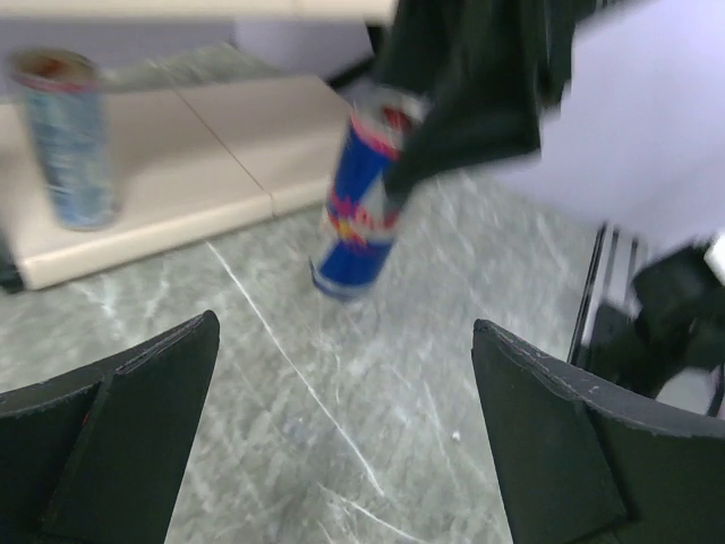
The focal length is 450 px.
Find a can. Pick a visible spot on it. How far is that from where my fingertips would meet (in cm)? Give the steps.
Where the fingertips would meet: at (343, 327), depth ≈ 14.9 cm
Can: at (59, 82), depth ≈ 29.7 cm
Forward = object depth − fingertip depth = 29.7 − 14.9 = 14.8 cm
Right of the fingertips ≈ -19.9 cm
Down from the fingertips ≈ -14.8 cm
Straight-line distance = √(forward² + right² + down²) = √(14.8² + (-19.9)² + (-14.8)²) = 28.9 cm
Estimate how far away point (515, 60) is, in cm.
18.3
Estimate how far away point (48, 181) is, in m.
0.35
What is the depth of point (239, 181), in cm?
48.0
